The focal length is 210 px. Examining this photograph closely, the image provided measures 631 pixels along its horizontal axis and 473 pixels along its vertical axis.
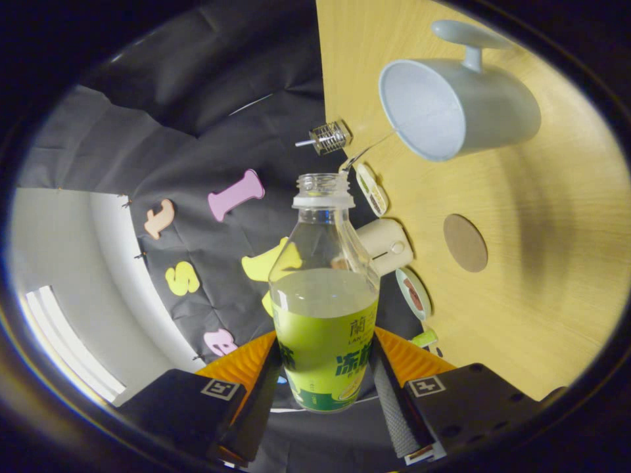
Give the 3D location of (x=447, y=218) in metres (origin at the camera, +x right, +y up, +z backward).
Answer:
(0.199, 0.033, -0.276)

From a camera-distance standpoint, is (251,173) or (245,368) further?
(251,173)

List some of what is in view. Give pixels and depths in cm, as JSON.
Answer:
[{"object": "bottle", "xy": [325, 309], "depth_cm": 9.0}]

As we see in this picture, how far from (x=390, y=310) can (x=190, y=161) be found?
1.23 metres

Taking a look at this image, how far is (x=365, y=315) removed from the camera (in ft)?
0.31

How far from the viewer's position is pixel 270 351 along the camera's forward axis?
10.4cm

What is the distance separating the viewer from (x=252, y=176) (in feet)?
2.75

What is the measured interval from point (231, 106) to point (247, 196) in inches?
20.78

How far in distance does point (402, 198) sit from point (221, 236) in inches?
30.29

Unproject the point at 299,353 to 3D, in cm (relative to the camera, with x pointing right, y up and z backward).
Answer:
(-1.0, -7.2, -9.7)

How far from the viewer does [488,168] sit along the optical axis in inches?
6.09

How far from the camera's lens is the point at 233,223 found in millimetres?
869

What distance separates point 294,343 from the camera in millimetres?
97

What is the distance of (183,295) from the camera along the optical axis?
936mm

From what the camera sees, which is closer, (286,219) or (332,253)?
(332,253)

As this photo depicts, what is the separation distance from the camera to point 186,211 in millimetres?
892

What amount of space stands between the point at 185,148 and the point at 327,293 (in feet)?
3.83

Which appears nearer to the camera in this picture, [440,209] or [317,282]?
[317,282]
